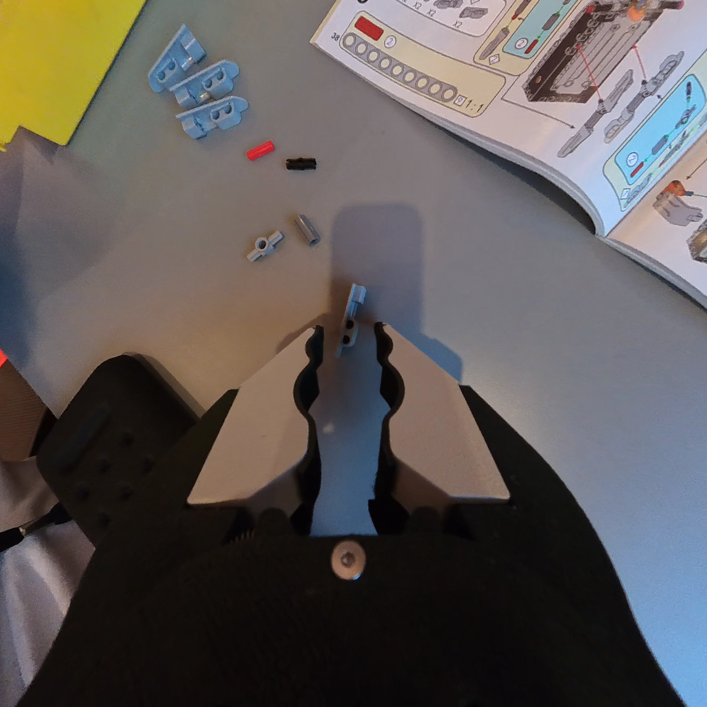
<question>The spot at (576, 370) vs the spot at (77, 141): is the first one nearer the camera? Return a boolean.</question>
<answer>true</answer>
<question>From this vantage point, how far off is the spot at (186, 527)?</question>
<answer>0.058 metres</answer>
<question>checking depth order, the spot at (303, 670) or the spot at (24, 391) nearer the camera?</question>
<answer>the spot at (303, 670)</answer>
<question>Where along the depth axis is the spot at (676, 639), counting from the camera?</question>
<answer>0.132 metres</answer>
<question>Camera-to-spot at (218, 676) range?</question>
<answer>0.039 metres</answer>
